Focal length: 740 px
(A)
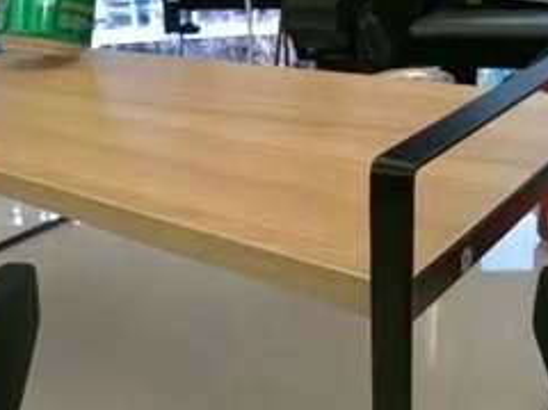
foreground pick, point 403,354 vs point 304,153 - Point 403,354.
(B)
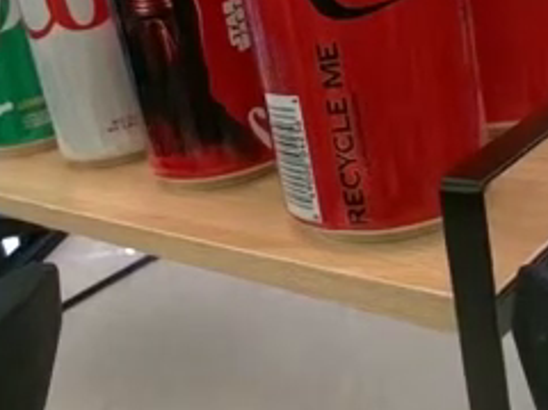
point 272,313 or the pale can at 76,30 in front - The pale can at 76,30.
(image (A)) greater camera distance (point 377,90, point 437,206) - Point 377,90.
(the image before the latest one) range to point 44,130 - 0.35 m.
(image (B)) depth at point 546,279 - 0.10 m.
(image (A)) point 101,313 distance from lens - 0.48 m.
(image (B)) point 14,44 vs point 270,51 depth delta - 0.18 m.
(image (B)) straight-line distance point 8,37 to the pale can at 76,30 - 0.08 m.
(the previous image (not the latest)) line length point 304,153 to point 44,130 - 0.13 m.
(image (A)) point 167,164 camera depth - 0.29 m.
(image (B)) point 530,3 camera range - 0.23 m.
